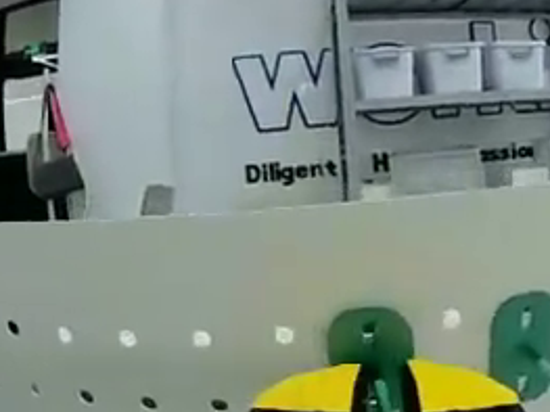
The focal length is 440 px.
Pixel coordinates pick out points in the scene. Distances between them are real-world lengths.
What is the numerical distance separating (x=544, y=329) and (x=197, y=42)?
260.5 cm

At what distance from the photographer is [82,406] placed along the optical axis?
0.144 m

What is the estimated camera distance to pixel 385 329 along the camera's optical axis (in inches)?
4.92

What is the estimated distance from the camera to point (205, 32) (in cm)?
245.3

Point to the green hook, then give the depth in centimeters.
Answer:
(369, 344), 12.6 centimeters

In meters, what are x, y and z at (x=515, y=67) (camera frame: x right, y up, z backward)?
(1.117, 0.645, -1.784)

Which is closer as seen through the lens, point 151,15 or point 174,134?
point 151,15

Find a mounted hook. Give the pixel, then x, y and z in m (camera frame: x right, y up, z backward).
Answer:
[534, 352], at (0.082, -0.052, -0.123)

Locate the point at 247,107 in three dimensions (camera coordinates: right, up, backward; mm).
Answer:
(-166, 557, -2506)

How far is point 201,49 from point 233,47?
0.625ft

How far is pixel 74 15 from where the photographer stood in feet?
7.463

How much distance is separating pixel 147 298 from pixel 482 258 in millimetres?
102

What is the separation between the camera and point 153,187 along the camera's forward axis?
234.2 cm

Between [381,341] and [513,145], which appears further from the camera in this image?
[513,145]

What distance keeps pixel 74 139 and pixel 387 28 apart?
1945mm

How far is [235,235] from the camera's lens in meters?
0.126

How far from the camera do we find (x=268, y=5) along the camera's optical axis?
240.2cm

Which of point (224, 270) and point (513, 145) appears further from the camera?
point (513, 145)

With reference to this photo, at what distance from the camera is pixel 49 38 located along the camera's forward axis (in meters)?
3.005

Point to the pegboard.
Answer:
(11,356)
